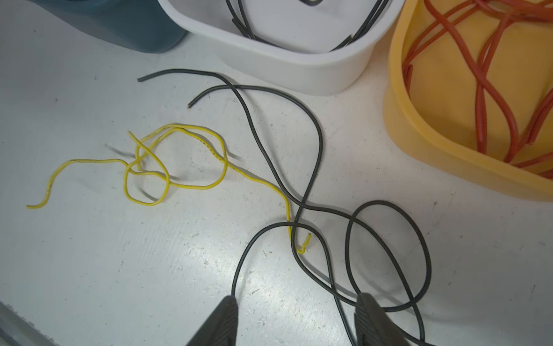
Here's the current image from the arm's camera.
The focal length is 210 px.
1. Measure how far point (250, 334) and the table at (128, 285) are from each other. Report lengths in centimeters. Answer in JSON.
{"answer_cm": 12.9}
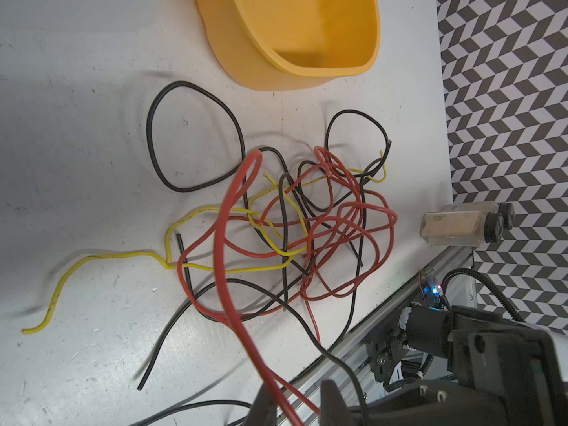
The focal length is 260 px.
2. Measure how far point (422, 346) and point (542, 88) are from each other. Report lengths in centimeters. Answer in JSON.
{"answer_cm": 45.7}
